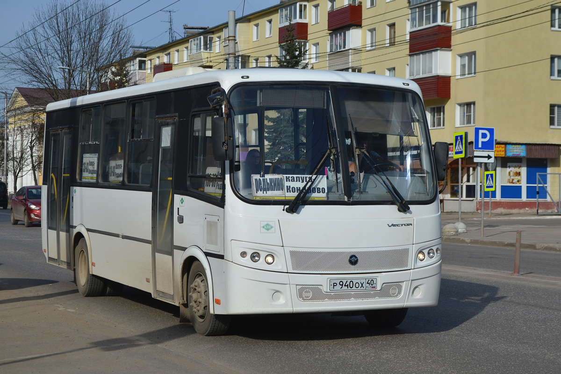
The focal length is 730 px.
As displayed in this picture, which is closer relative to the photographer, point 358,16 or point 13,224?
point 13,224

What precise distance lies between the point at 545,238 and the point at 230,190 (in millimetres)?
17519

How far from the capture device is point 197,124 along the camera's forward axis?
25.4 ft

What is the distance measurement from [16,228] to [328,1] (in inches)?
1349

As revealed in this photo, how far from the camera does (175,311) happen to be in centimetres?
918

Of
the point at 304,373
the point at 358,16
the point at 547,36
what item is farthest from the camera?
the point at 358,16

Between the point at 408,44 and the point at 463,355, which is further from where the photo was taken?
the point at 408,44

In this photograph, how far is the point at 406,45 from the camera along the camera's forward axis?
4734 cm

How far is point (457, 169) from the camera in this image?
44.1m

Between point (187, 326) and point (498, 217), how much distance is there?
30.5 metres

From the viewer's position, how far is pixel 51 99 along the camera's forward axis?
163ft

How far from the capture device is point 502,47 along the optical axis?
41.9 meters

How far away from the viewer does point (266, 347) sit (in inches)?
275

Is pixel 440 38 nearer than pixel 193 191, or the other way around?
pixel 193 191

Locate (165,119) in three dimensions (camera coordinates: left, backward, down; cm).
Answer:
(133, -845, -78)

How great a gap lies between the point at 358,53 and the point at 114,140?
1715 inches

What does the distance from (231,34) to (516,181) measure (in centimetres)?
2586

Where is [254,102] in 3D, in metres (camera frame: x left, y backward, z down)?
(0.25, -7.14, -0.83)

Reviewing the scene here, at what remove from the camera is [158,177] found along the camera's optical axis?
8453 millimetres

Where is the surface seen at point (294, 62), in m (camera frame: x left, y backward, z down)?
(-0.86, -43.94, -7.48)

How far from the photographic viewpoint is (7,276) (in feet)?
41.8

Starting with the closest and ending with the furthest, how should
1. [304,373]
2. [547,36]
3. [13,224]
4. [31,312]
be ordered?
[304,373] → [31,312] → [13,224] → [547,36]

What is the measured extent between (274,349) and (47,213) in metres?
6.43
